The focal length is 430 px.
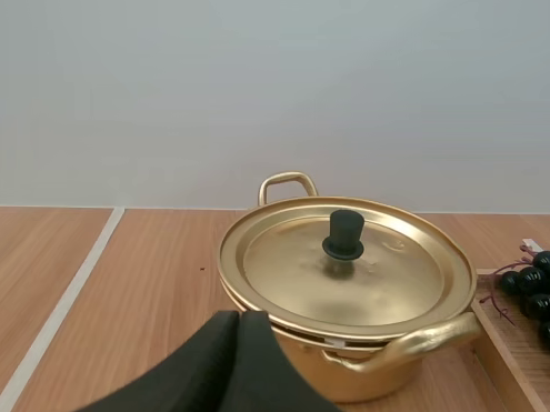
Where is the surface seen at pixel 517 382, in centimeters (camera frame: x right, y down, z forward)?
(15.1, 11.0, 25.8)

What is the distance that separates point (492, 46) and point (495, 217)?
19.6 centimetres

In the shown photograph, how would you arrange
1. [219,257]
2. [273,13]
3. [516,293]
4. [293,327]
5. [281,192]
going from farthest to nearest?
[281,192] > [273,13] > [516,293] > [219,257] > [293,327]

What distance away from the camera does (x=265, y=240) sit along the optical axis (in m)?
0.318

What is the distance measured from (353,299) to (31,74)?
1.250 feet

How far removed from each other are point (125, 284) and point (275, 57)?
255mm

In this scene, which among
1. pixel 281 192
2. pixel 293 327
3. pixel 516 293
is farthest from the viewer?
pixel 281 192

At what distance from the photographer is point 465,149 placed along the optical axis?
0.475 metres

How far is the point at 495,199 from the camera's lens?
0.505 meters

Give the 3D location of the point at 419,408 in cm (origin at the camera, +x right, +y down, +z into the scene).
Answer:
(9.2, 13.0, 26.8)

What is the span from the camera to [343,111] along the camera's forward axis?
0.453 metres

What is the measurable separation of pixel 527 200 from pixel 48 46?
1.782 ft

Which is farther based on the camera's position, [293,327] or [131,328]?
[131,328]

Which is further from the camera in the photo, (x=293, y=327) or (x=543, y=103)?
(x=543, y=103)

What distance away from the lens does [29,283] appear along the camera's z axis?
0.373 meters

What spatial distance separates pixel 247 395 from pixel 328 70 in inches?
15.89

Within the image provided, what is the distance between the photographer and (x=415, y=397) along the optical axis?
27.6cm

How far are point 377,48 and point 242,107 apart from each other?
0.476 ft

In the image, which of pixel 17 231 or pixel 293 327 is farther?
pixel 17 231

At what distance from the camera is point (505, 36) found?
0.420 meters

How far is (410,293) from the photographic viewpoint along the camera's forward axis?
0.847ft

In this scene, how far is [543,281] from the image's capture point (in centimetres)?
31.7

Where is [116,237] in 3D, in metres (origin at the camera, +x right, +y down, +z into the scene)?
(-0.162, 0.032, 0.444)
